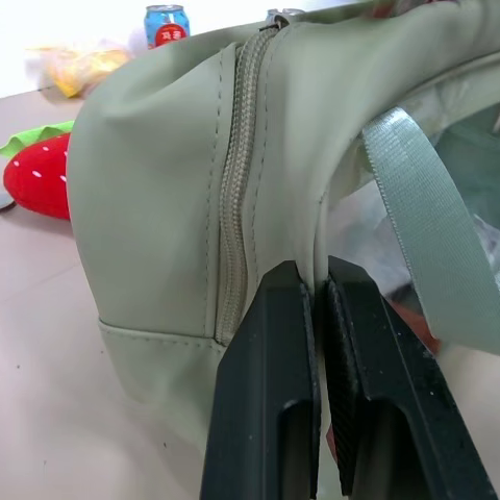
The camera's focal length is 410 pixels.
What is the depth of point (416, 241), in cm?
10.2
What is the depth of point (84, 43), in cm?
54.9
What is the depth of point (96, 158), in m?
0.12
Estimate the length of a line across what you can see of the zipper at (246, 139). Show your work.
Physical size ~ 9.0 cm
Opposite edges: (216, 340), (264, 27)
Size in the image = sqrt((264 - 216)**2 + (340 - 27)**2) = 317 px
